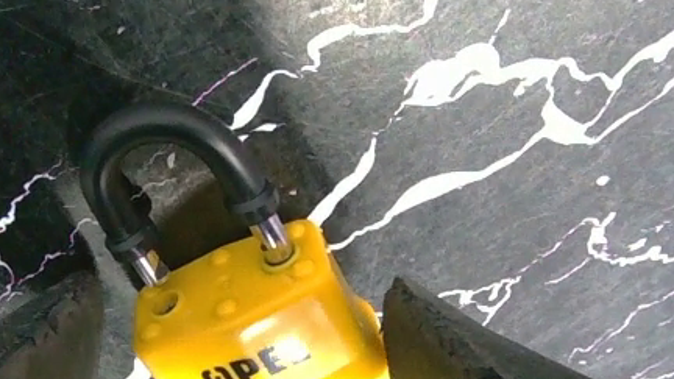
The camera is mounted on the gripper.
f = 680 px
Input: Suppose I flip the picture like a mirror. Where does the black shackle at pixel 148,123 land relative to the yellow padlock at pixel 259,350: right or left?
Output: right
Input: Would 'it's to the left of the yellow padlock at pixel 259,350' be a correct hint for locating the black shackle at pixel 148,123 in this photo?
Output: yes
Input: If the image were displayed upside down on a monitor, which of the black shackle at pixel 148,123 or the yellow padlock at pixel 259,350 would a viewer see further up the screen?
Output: the yellow padlock
